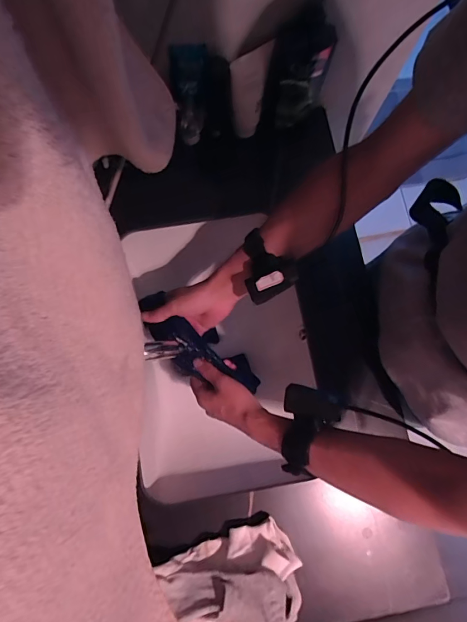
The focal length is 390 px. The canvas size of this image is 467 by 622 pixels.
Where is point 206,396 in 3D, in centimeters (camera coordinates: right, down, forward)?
(-3.9, 12.1, 55.8)

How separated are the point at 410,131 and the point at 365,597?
601mm

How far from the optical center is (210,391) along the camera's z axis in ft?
1.834

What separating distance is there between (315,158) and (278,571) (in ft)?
2.014

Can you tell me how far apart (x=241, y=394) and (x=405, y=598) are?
0.369 m

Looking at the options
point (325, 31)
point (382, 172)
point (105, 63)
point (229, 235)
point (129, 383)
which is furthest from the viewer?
point (229, 235)

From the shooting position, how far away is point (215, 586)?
495mm

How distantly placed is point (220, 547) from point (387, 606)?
0.250 meters

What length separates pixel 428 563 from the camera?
1.884 feet

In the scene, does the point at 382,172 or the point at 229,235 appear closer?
the point at 382,172

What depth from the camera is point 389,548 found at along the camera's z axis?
1.886 feet

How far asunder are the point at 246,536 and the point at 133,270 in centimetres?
46.7

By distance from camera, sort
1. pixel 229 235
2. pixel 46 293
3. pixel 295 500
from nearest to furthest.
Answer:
1. pixel 46 293
2. pixel 295 500
3. pixel 229 235

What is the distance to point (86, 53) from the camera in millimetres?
211

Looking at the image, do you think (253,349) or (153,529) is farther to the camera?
(253,349)

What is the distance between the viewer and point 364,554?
0.573 metres

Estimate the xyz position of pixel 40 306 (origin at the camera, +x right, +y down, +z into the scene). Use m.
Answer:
(-0.095, -0.002, 0.189)

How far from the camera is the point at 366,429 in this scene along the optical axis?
1.866ft

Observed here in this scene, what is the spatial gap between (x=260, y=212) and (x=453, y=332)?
1.286 feet

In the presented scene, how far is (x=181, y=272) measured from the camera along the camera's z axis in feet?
2.435

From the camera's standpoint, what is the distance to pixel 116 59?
0.223m

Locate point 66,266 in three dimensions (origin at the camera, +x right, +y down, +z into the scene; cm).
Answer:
(-8.7, -2.3, 19.9)

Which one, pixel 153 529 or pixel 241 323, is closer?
pixel 153 529
